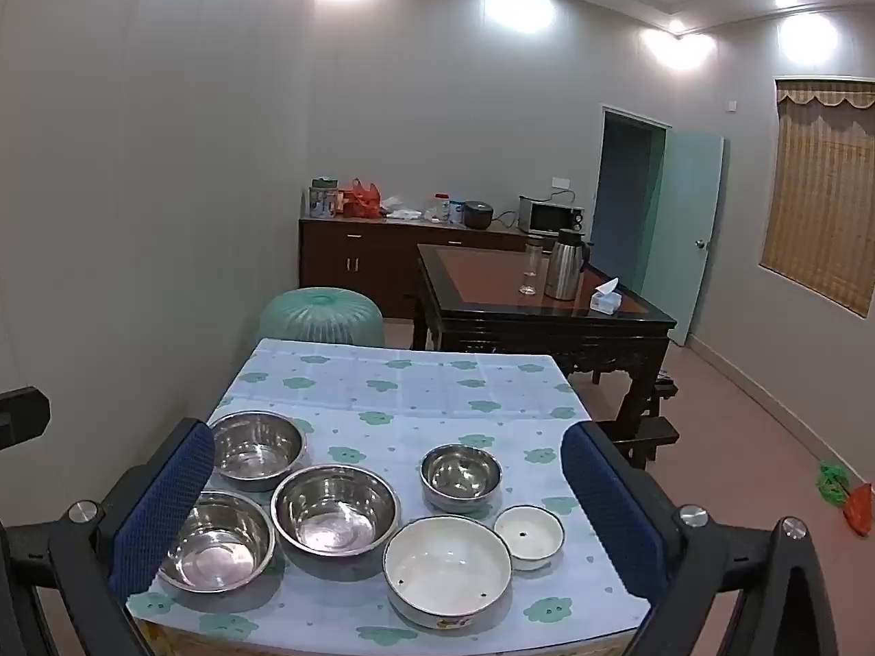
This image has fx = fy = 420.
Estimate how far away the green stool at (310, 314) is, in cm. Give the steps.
Physical size ≈ 51.6 cm
Opposite edges: (262, 312), (381, 318)
Size in the image = sqrt((381 - 262)^2 + (318 - 312)^2) = 119 px
Distance = focal length * physical size / size in the image = 420 * 51.6 / 119 = 182.1 cm
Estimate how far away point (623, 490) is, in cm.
8.0
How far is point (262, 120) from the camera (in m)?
1.846
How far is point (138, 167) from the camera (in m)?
0.844
